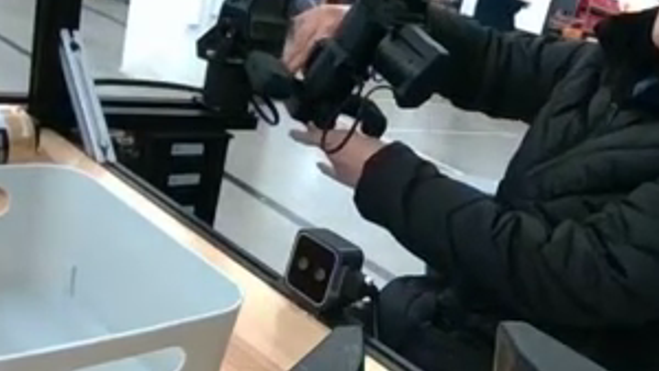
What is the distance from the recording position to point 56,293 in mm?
459

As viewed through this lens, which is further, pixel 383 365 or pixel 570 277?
pixel 570 277

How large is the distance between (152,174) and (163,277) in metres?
0.485

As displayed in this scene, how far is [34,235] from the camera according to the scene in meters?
0.456

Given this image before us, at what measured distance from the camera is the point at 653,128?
1.955 ft

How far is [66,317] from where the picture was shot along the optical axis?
17.47 inches

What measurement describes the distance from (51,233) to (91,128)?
294 mm

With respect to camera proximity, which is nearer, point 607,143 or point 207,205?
point 607,143

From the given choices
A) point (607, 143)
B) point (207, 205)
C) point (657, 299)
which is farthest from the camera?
point (207, 205)

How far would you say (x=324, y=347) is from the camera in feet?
0.312

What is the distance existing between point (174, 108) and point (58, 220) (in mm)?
436

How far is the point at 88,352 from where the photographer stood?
274 millimetres

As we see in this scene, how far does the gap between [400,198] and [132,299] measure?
28.2 cm

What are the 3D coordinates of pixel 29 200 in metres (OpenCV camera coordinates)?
(-0.185, 0.010, 0.449)

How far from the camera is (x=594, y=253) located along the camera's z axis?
21.84 inches

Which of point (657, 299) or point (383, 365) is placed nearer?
point (383, 365)

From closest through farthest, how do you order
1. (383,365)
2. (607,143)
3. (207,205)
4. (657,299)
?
(383,365)
(657,299)
(607,143)
(207,205)

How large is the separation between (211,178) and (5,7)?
9.641 ft

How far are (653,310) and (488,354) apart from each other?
14.0 centimetres

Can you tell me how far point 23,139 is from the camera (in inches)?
24.75

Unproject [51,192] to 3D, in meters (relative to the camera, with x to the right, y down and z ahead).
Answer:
(-0.173, 0.005, 0.453)

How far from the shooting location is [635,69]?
2.191ft

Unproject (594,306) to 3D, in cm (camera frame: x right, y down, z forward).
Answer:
(21.1, 9.6, 55.2)
